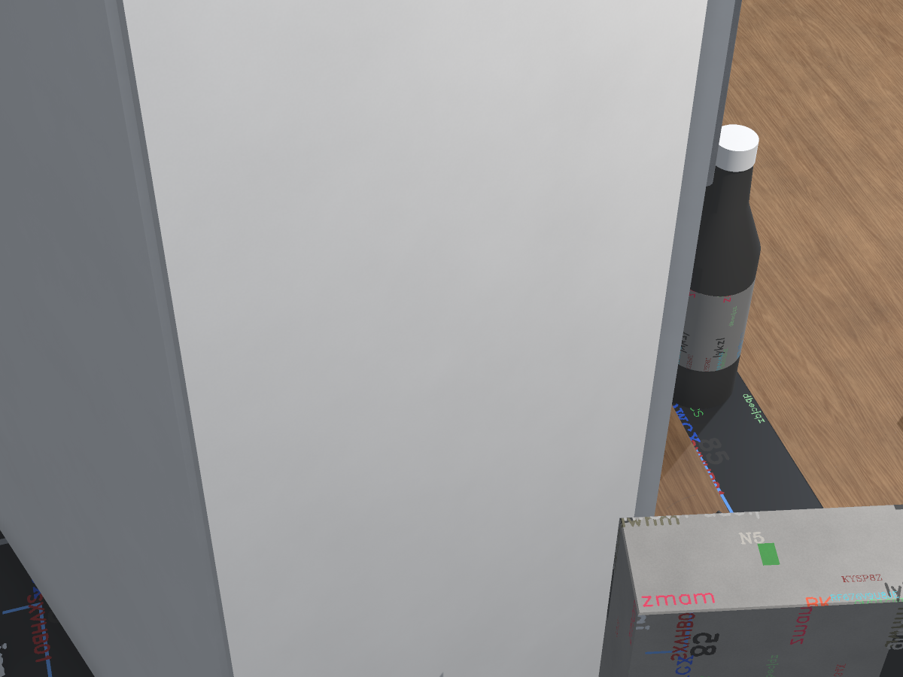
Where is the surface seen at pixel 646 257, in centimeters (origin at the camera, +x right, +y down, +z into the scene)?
(8.5, -3.5, 65.9)

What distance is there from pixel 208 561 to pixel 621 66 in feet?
0.83

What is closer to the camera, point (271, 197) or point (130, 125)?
point (130, 125)

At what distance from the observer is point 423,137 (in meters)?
0.53

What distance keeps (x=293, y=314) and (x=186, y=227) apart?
6.8 cm

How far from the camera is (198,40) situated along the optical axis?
0.45 m

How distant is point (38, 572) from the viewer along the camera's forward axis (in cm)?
98.6

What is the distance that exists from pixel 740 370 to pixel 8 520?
124.3 centimetres

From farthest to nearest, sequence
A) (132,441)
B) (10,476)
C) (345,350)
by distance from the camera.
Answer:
1. (10,476)
2. (132,441)
3. (345,350)

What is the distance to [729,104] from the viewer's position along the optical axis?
248.2 cm

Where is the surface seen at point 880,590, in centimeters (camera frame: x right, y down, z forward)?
(19.2, 11.3, 67.5)

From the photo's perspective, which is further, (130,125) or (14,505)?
(14,505)

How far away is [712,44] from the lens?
60.0 centimetres

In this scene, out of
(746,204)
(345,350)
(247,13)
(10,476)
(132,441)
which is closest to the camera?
(247,13)

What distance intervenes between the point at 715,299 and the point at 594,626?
310mm

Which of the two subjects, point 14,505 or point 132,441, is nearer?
point 132,441

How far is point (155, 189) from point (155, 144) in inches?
0.64

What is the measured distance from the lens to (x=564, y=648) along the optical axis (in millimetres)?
838

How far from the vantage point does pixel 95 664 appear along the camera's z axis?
0.95 metres

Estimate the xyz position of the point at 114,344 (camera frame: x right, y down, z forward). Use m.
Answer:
(-0.129, 0.002, 0.577)

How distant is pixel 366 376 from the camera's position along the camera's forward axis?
23.20 inches

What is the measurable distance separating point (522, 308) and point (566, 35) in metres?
0.13

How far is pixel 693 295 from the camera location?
107.3 cm
